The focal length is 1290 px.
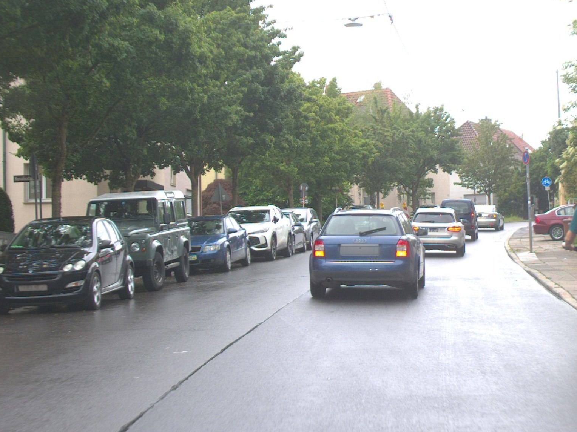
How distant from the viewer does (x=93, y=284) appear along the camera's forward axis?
65.6ft

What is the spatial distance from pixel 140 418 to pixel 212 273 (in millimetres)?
22776

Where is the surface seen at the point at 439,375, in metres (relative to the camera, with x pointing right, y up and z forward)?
(1.34, -1.41, 11.44)

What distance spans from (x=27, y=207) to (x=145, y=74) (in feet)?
54.9

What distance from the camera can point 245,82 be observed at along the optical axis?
3689 cm

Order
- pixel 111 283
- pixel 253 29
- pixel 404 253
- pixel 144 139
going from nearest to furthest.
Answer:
pixel 404 253 < pixel 111 283 < pixel 144 139 < pixel 253 29

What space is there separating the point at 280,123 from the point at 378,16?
6.05 m

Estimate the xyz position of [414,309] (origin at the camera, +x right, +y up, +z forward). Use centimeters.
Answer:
(184, -135, 1887)

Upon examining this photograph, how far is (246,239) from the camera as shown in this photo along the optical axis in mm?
33353

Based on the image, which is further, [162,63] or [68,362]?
[162,63]

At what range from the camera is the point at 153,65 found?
28.2 m

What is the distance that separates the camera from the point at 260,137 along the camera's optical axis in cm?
4110

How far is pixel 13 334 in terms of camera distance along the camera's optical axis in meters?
16.5

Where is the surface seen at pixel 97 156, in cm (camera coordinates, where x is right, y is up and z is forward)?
(-483, 150, 3274)

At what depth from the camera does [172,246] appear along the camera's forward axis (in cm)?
2551

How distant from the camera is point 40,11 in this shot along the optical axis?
70.5 feet

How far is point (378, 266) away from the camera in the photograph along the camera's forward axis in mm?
19406

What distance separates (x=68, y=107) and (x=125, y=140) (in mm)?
6322

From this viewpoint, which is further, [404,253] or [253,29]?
[253,29]

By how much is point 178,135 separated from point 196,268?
370 inches

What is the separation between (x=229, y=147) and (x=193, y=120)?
25.6 ft

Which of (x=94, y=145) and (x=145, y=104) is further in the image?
(x=145, y=104)

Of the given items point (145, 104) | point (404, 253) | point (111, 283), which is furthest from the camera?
point (145, 104)
